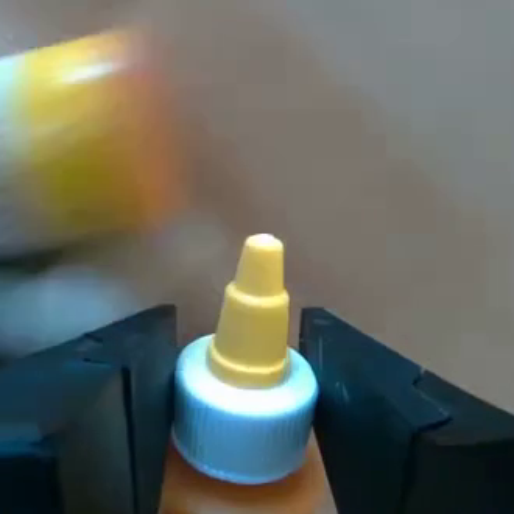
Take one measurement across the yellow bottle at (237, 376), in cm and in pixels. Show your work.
Actual size ≈ 2.4 cm
Opposite edges: (176, 376), (313, 376)
Size in pixels = 313 − 176 = 137 px
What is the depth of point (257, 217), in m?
0.120
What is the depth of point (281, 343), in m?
0.086
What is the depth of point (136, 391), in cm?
7.0
